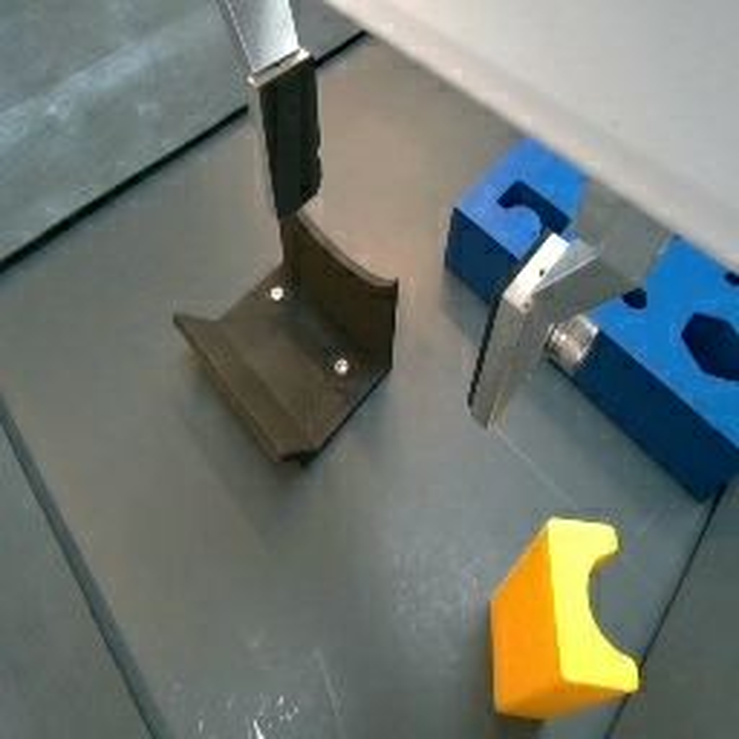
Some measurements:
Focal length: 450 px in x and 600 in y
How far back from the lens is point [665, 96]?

Estimated at 6 centimeters.

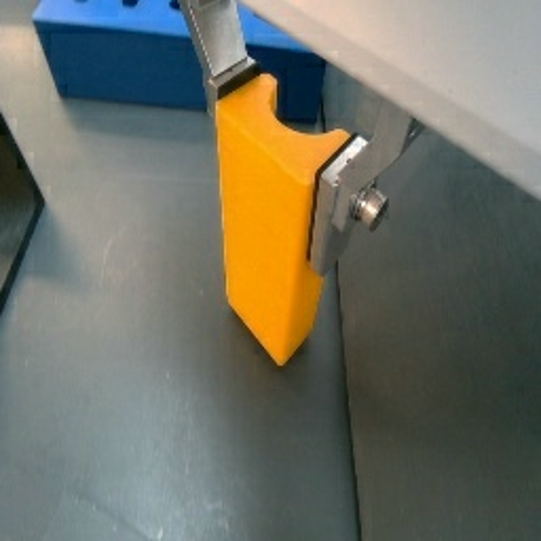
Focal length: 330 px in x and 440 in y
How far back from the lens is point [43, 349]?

Estimated at 19 centimeters.

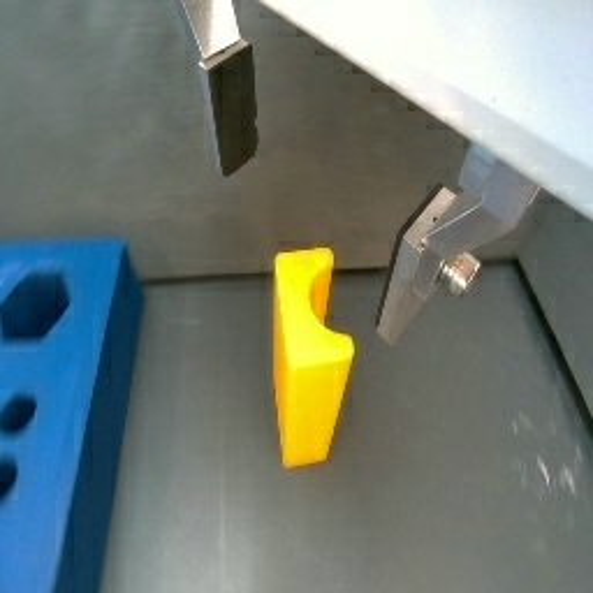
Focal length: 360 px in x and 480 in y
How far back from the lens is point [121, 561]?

Estimated at 20 centimeters.

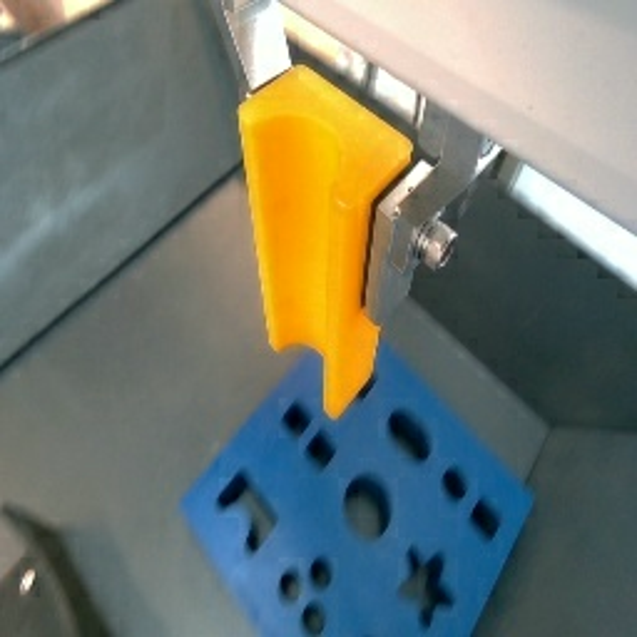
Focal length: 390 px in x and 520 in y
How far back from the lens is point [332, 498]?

Estimated at 35 centimeters.

